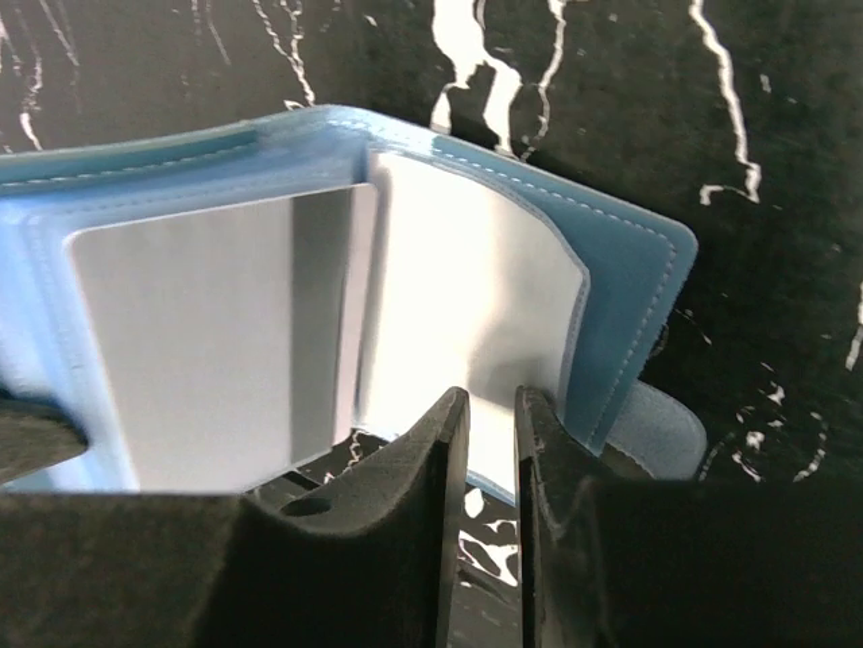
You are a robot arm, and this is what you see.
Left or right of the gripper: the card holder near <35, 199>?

Left.

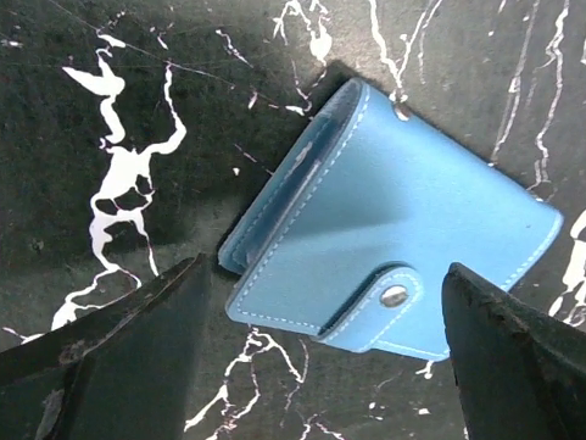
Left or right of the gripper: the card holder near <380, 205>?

Right.

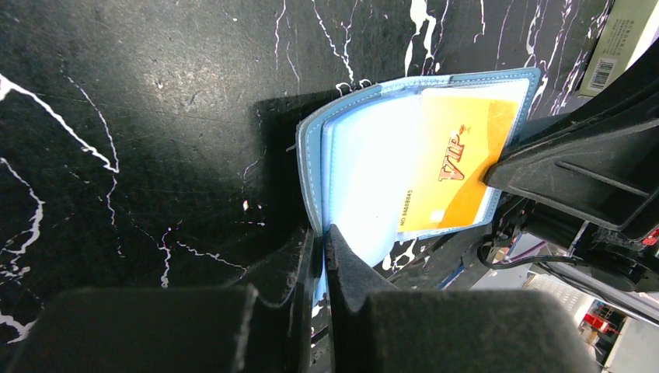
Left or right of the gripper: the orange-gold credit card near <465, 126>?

Right.

